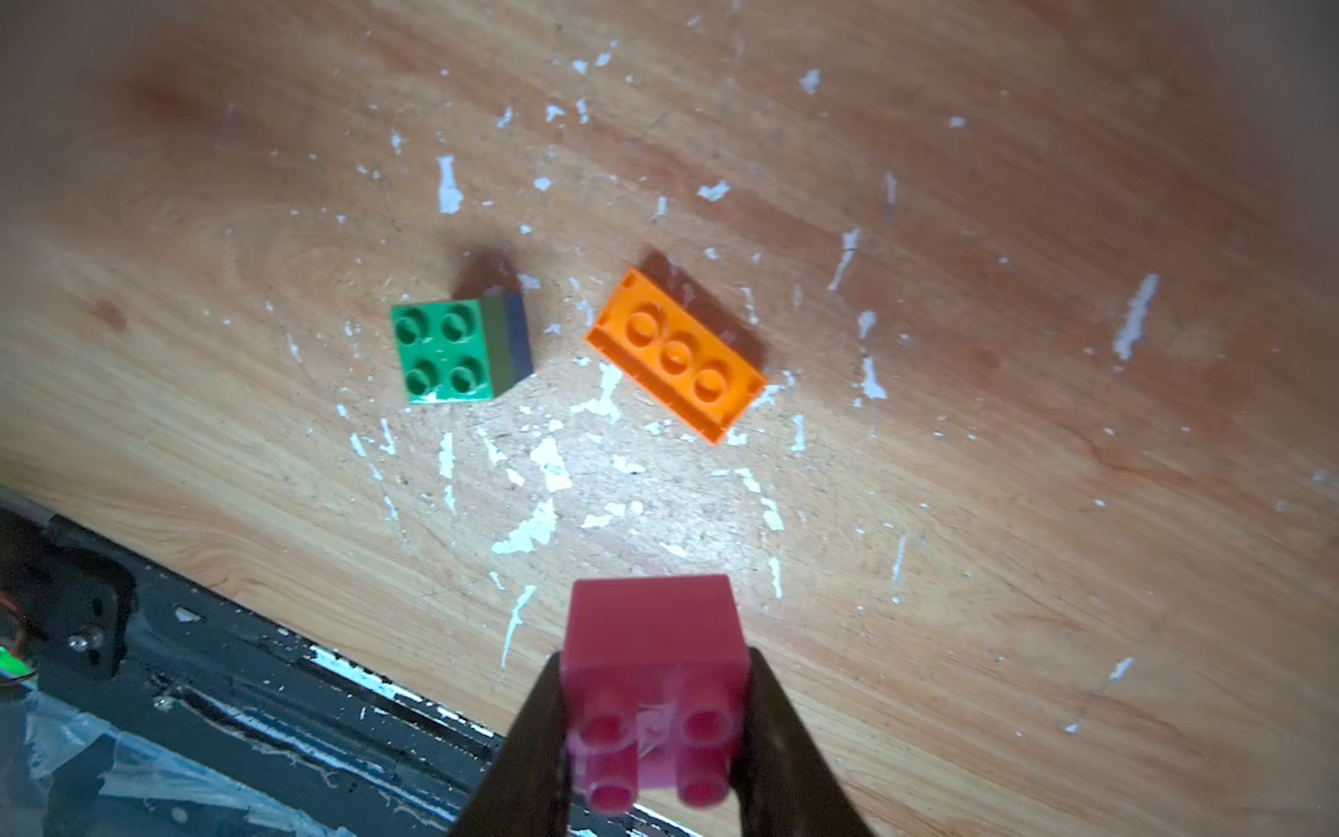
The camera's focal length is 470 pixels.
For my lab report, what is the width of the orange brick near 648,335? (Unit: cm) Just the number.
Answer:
3.1
